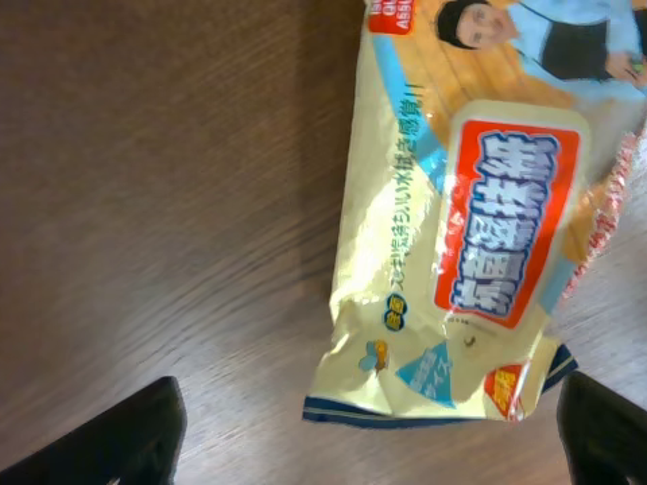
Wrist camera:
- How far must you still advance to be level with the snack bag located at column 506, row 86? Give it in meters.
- 0.095 meters
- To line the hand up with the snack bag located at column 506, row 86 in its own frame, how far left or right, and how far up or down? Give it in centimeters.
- right 4.8 centimeters and up 5.4 centimeters
